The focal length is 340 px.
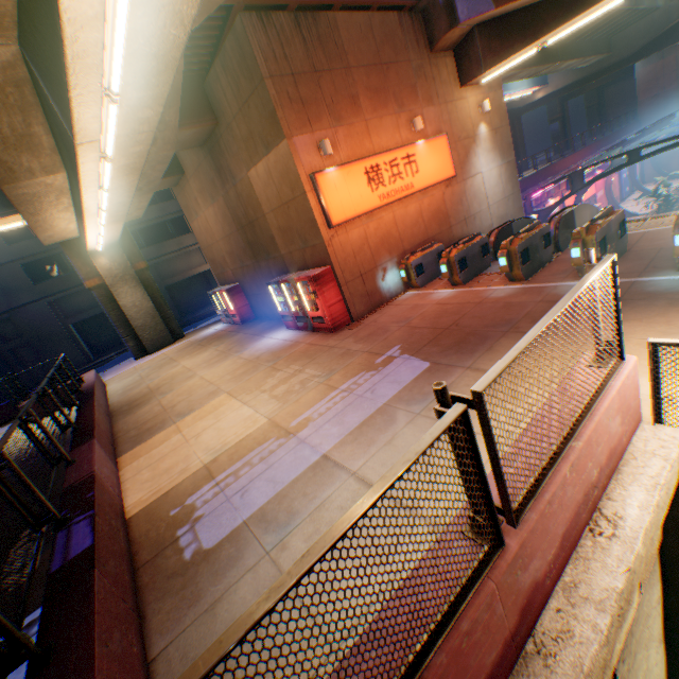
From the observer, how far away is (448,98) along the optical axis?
13477mm

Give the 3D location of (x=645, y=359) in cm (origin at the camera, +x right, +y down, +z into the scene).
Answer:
(446, 29, 495)

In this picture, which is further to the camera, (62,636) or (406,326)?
(406,326)

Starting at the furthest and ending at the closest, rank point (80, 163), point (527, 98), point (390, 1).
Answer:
point (527, 98)
point (390, 1)
point (80, 163)

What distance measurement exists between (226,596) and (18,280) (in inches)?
1221

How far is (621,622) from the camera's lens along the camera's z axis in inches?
107

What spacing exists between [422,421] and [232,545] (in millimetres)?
3253

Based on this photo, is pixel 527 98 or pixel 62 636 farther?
pixel 527 98

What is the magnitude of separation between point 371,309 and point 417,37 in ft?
32.9

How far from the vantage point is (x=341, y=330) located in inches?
443

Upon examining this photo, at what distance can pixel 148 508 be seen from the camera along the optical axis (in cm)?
601

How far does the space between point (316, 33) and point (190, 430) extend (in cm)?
1172

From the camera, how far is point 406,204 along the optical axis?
12562mm

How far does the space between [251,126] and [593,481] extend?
11986 millimetres

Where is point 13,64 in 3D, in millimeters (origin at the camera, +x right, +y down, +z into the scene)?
(-5672, -4786, 5902)

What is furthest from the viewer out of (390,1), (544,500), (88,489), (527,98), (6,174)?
(527,98)

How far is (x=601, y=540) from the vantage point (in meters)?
3.00

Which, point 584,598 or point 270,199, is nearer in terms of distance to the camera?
point 584,598

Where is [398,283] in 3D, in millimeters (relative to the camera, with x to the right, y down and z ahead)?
(2183, -2065, 12586)

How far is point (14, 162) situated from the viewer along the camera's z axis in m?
7.73

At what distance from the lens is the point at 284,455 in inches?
236

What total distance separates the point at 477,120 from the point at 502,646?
57.8 ft

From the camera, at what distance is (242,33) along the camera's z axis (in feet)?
29.3
